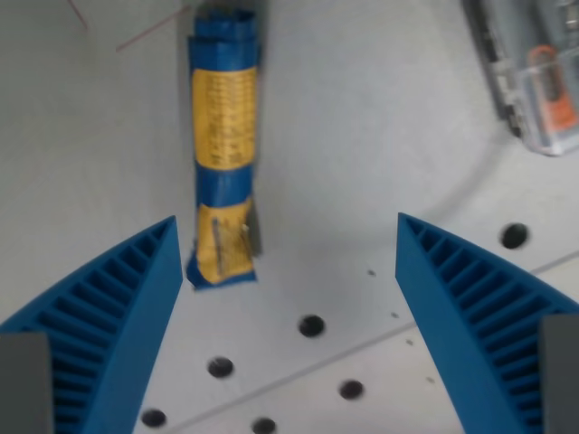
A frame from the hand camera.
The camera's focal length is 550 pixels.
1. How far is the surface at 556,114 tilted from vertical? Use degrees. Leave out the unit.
86
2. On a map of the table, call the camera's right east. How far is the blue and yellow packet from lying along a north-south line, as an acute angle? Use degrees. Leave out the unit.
6
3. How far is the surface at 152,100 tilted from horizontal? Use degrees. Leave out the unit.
0
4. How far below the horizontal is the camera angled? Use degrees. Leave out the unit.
65
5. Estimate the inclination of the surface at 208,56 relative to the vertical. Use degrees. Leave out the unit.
55
